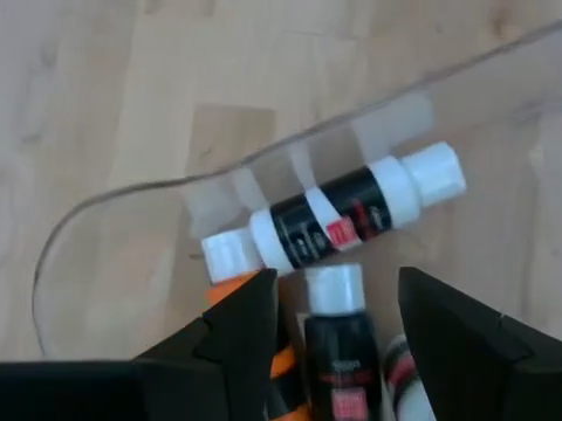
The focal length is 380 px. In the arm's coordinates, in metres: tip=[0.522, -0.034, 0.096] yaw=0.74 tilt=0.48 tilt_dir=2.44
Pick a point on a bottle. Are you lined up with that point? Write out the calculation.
Bottle: pixel (334, 322)
Where the gripper would land: (333, 274)
Offset right in the picture ≈ -0.001 m
Offset up in the picture ≈ -0.020 m
Picture right, in the arm's axes = (cos(yaw), sin(yaw)) = (cos(0.74), sin(0.74)) = (0.738, 0.674)
Picture up, in the arm's axes = (-sin(yaw), cos(yaw)) = (-0.674, 0.738)
Move = offset right * picture right + offset up * picture up = -0.001 * (0.738, 0.674) + (-0.020) * (-0.674, 0.738) = (0.013, -0.015) m
Goal = tip + move = (0.522, -0.034) + (0.013, -0.015) = (0.535, -0.049) m
Distance to move = sqrt(0.013^2 + (-0.015)^2) = 0.01985 m
Lined up (within 0.02 m)? 0.01985 < 0.02, so yes
